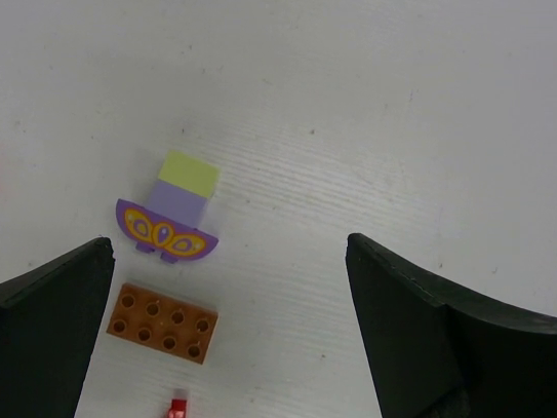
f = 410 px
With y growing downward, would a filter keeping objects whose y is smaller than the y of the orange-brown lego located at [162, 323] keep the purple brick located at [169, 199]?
Yes
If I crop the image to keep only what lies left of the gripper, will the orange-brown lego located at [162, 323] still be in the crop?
Yes
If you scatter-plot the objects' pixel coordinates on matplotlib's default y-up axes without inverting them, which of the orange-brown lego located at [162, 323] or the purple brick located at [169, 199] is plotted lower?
The purple brick
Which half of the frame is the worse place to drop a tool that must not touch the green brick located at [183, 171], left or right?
Left
